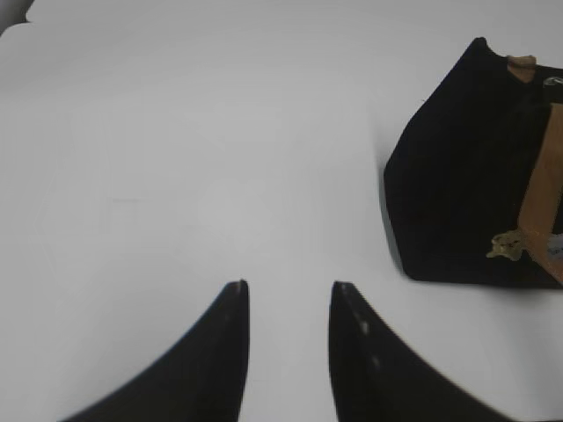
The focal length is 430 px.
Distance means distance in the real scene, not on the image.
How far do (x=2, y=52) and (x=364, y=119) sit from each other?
496 mm

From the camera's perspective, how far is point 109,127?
20.39 inches

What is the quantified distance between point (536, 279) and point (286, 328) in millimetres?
226

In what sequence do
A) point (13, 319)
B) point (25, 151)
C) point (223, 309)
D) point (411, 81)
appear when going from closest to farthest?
point (223, 309) → point (13, 319) → point (25, 151) → point (411, 81)

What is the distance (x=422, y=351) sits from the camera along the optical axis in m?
0.366

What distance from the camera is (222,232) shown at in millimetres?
437

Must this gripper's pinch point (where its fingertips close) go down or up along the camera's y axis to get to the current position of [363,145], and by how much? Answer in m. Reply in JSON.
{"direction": "up", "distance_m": 0.098}

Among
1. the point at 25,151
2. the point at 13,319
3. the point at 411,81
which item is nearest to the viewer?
the point at 13,319

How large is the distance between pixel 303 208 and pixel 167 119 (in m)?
0.212

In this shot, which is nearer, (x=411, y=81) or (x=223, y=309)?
(x=223, y=309)

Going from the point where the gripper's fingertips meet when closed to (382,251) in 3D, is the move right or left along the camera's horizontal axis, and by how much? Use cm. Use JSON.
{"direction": "right", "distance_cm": 9.7}

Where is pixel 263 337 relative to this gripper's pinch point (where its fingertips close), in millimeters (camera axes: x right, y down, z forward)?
(-20, 85, 247)

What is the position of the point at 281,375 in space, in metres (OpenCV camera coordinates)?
(-0.002, 0.143, 0.349)

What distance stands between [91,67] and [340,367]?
59.8cm

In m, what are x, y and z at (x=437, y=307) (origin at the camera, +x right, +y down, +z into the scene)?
(0.143, 0.101, 0.405)

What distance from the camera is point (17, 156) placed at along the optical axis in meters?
0.471

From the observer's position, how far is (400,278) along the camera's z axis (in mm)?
418

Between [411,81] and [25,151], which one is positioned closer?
[25,151]

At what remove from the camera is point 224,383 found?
0.272ft

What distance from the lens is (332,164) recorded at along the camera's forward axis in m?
0.507

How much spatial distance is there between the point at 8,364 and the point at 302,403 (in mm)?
229

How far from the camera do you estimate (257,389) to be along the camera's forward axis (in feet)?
1.117

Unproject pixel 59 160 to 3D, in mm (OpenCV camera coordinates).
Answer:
(-246, -42, 477)

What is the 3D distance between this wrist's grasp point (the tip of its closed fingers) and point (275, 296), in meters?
0.280

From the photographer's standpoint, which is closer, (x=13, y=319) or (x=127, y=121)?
(x=13, y=319)

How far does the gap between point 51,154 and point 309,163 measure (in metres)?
0.287

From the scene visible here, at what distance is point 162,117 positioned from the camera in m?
0.537
